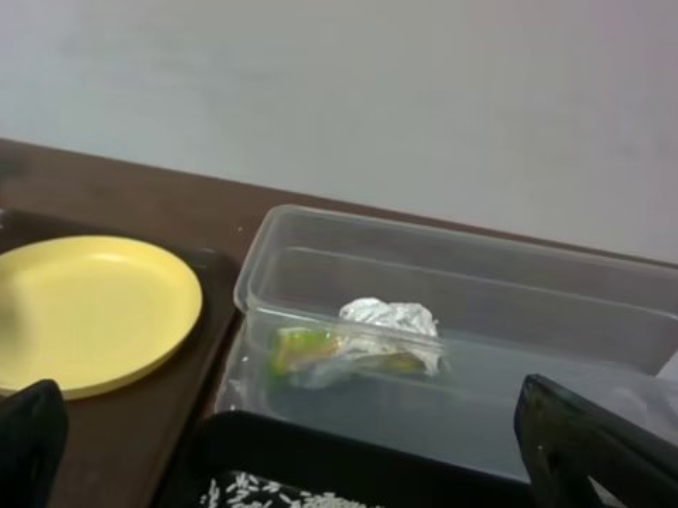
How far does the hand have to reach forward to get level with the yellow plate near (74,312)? 0.234 metres
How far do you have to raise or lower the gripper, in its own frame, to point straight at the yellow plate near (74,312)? 0.121 metres down
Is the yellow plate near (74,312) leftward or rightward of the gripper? left
